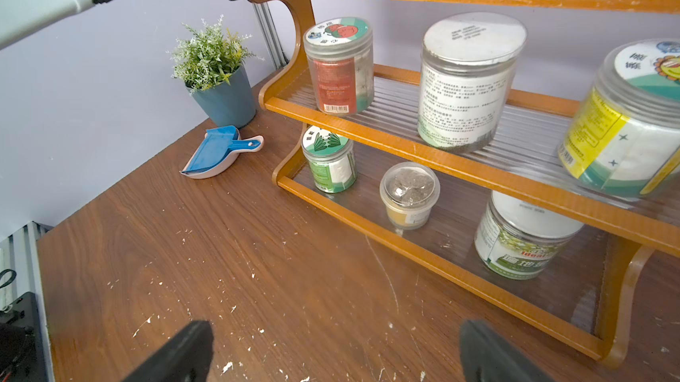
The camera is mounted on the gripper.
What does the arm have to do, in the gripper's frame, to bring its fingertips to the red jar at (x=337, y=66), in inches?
0.7 in to the right, then 2.4 in up, then 10.9 in forward
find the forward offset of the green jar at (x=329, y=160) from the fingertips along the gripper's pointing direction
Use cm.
About 32.5 cm
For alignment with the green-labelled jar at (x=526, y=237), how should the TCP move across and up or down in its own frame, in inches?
8.1 in to the right, then 3.1 in down
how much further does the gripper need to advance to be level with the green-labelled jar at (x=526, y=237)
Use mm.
About 158 mm
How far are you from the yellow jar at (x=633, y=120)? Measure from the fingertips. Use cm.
About 24.7 cm
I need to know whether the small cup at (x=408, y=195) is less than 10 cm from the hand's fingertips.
Nope
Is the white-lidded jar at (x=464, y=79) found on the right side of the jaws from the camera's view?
Yep
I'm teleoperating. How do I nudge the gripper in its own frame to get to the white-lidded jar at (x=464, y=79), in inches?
4.8 in to the right, then 2.3 in up, then 7.2 in forward
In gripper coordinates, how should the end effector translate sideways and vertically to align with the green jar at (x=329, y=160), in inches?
0.4 in to the right, then 2.7 in down
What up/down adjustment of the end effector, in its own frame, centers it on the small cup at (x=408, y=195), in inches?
3.7 in down
